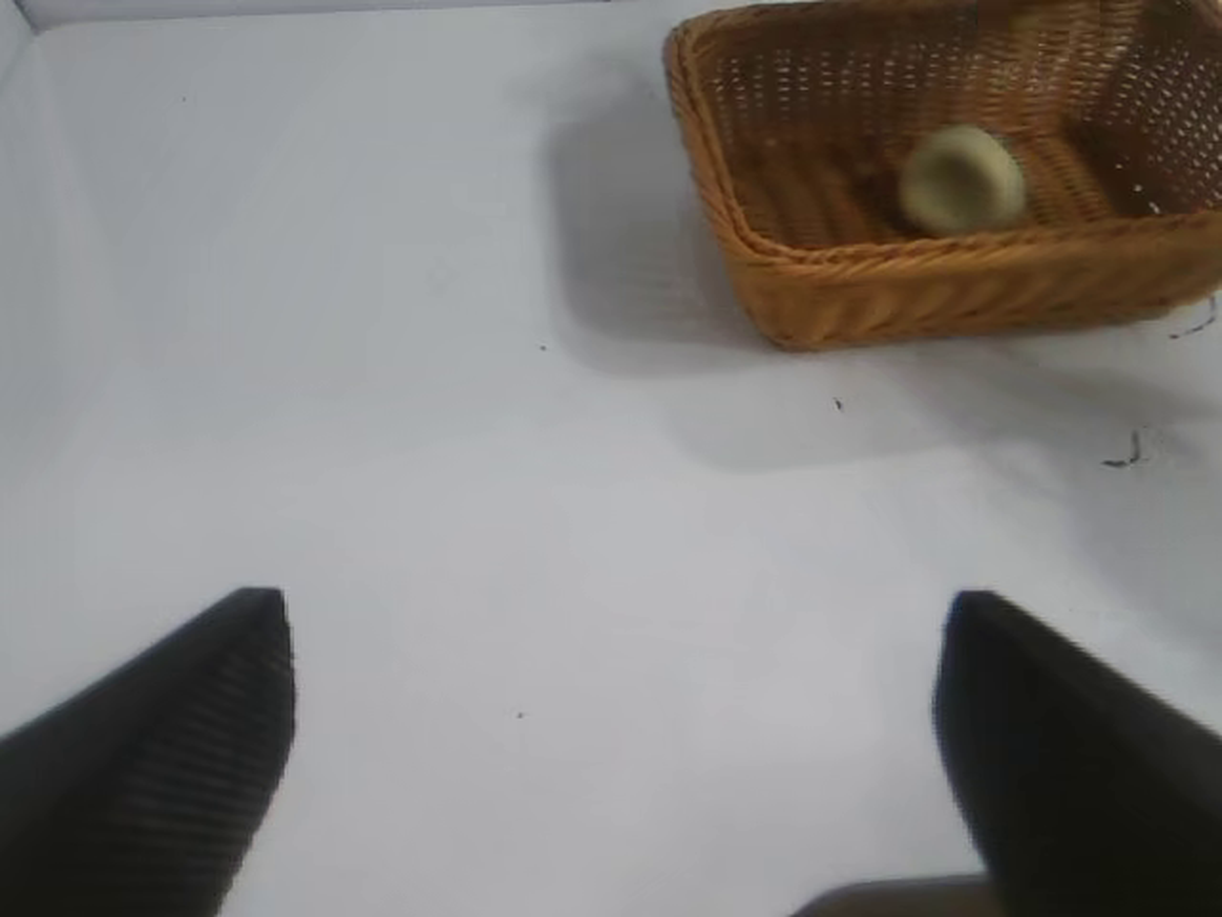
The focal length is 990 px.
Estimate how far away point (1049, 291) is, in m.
0.405
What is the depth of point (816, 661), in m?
0.351
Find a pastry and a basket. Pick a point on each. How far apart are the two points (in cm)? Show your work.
Pastry: pixel (959, 176), depth: about 45.1 cm
Basket: pixel (917, 287), depth: about 38.8 cm
Offset across the image: about 7.1 cm
Depth offset = 45.1 - 38.8 = 6.3 cm
Distance = sqrt(offset across the image^2 + depth offset^2) = sqrt(7.1^2 + 6.3^2) = 9.5 cm
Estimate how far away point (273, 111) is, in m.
0.549
